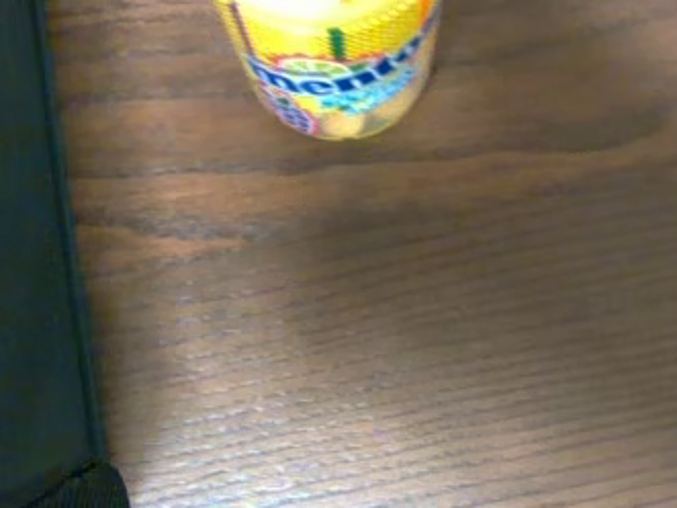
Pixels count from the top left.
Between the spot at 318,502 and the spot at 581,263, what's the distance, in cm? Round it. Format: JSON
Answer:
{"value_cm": 11}
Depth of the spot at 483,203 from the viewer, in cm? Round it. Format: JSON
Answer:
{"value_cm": 20}
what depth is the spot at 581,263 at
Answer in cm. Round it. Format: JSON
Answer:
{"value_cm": 20}
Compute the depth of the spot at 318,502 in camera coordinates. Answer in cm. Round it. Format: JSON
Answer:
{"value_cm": 19}
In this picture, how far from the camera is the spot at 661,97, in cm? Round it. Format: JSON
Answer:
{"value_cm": 21}
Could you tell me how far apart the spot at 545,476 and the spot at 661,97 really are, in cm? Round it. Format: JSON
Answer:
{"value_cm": 13}
